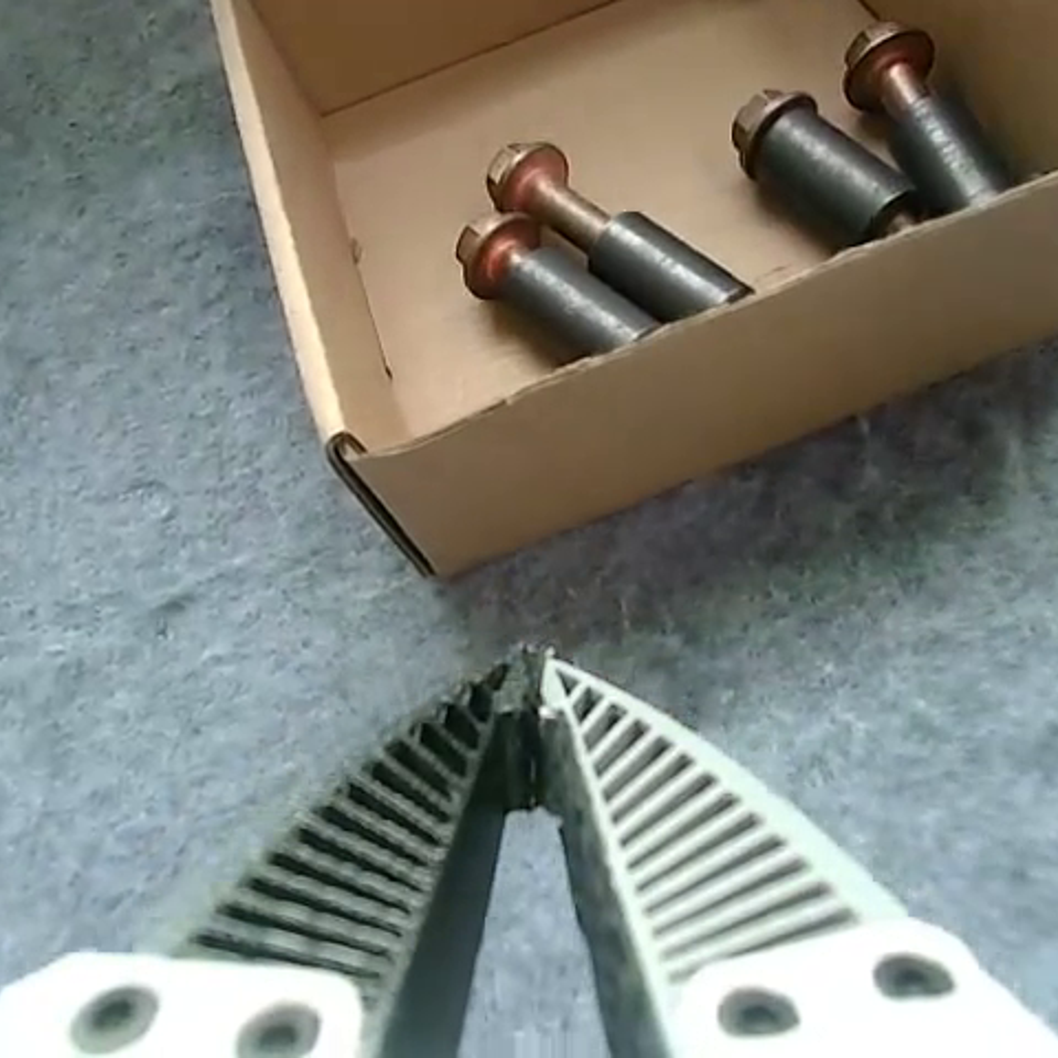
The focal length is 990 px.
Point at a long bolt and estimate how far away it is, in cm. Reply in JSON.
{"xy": [642, 258], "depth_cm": 20.5}
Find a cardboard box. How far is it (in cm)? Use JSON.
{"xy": [378, 109], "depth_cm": 26.9}
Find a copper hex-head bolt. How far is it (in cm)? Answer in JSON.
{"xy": [530, 175], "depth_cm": 22.7}
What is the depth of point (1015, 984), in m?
0.147
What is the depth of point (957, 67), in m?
0.221
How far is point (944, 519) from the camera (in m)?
0.183
